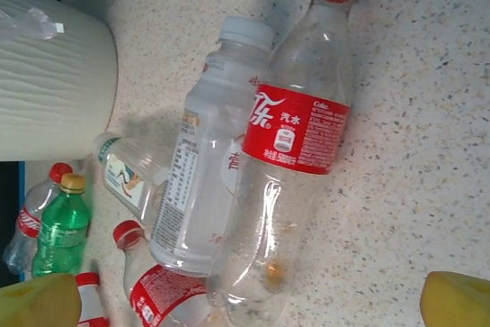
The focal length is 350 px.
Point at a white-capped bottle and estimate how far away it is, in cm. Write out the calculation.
Location: (201, 178)
Edge pixels: (177, 271), (242, 18)
Size in the image = √((242 − 177)² + (271 − 18)²) = 261 px
True size ≈ 19.5 cm
Distance = focal length × true size / size in the image = 350 × 19.5 / 261 = 26.1 cm
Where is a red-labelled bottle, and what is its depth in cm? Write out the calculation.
Location: (303, 98)
Edge pixels: (246, 131), (335, 154)
Size in the image = √((335 − 246)² + (154 − 131)²) = 92 px
True size ≈ 5.8 cm
Distance = focal length × true size / size in the image = 350 × 5.8 / 92 = 22.1 cm
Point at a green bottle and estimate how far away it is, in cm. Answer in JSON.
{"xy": [66, 219], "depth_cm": 47.8}
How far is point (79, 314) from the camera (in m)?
0.10
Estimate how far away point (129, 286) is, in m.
0.32
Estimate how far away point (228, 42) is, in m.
0.26
